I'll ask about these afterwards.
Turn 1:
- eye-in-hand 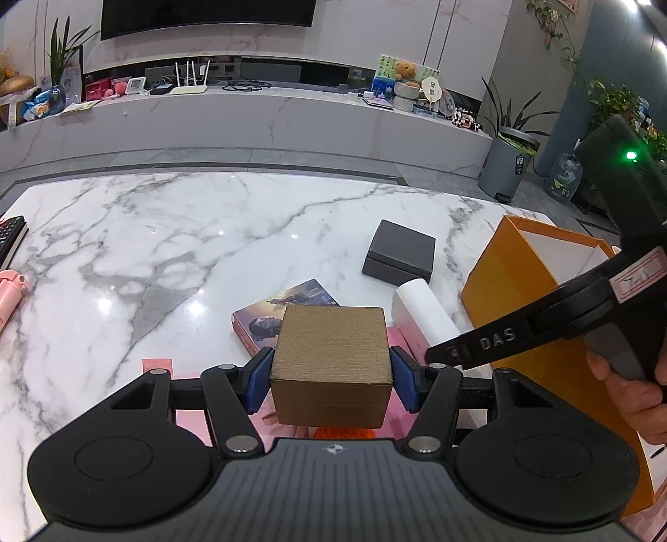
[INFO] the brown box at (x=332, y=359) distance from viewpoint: 12.7 centimetres
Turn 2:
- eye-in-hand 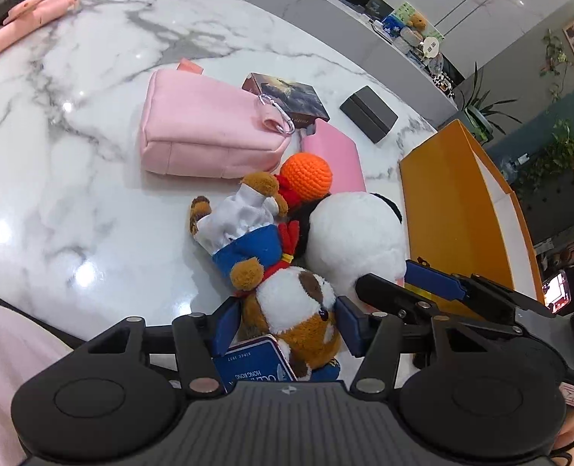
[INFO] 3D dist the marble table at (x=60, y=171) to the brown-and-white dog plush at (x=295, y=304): 18.1 centimetres
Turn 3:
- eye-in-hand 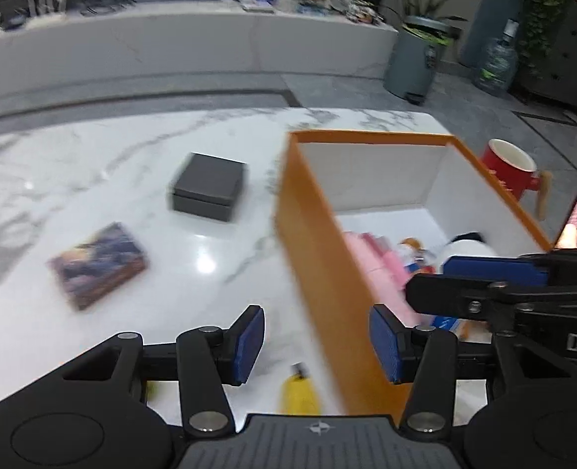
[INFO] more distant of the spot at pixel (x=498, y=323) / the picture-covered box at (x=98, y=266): The picture-covered box at (x=98, y=266)
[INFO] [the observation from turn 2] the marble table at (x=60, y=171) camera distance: 14.7 centimetres
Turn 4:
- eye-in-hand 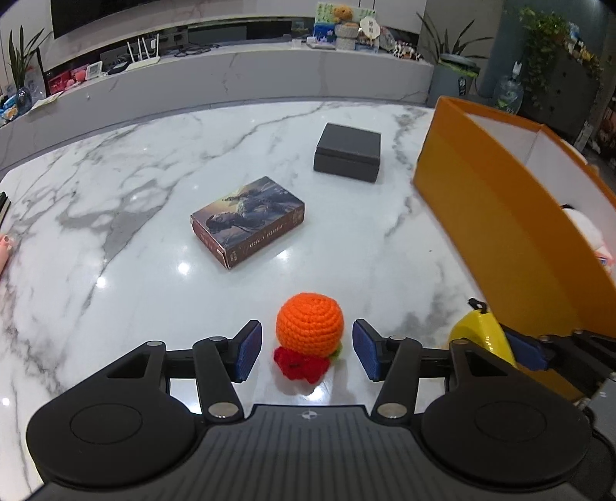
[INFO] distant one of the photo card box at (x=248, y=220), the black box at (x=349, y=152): The black box
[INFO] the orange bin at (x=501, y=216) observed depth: 19.7 centimetres
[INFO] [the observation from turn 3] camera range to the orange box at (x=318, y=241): 29.7 centimetres
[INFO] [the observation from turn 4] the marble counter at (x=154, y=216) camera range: 26.1 centimetres
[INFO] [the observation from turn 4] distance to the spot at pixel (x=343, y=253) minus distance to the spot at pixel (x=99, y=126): -98.8 centimetres
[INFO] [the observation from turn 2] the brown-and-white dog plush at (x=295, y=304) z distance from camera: 13.2 centimetres
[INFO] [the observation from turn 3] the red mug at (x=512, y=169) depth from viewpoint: 44.5 centimetres
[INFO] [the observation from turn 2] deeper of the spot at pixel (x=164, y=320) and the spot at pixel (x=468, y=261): The spot at pixel (x=468, y=261)
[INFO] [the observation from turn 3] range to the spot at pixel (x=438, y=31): 151.0 centimetres
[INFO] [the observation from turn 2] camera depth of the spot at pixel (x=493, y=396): 4.4 centimetres
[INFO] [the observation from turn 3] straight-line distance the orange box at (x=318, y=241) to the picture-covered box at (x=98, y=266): 20.5 centimetres
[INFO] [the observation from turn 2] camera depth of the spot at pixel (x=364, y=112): 35.2 centimetres
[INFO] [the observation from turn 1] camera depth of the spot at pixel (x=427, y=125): 153.0 centimetres
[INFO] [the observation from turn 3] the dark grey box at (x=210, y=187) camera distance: 39.7 centimetres
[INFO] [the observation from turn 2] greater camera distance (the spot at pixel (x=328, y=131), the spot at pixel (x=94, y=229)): The spot at pixel (x=328, y=131)
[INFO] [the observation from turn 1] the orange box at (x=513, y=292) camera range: 25.6 centimetres
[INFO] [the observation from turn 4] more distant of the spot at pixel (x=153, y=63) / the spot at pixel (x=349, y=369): The spot at pixel (x=153, y=63)
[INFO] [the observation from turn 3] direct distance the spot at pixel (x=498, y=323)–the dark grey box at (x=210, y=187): 33.2 centimetres
